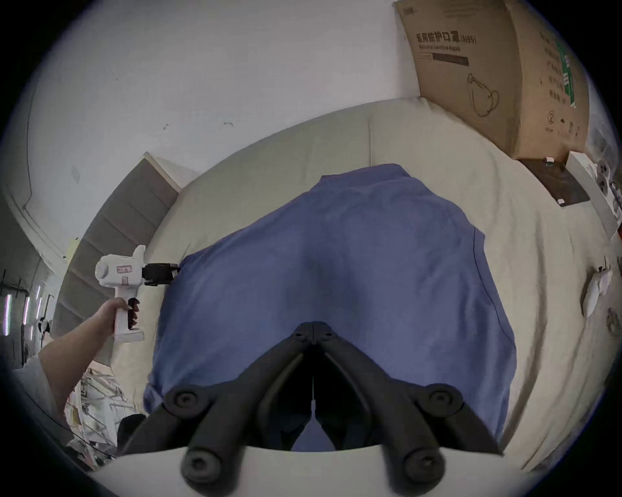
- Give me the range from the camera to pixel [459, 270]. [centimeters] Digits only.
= 17
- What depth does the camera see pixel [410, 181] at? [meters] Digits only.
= 0.26
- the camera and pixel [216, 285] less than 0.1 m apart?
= no
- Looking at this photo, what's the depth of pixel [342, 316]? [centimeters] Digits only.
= 20
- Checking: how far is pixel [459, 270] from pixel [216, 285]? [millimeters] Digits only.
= 372
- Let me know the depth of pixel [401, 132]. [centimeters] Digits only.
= 39
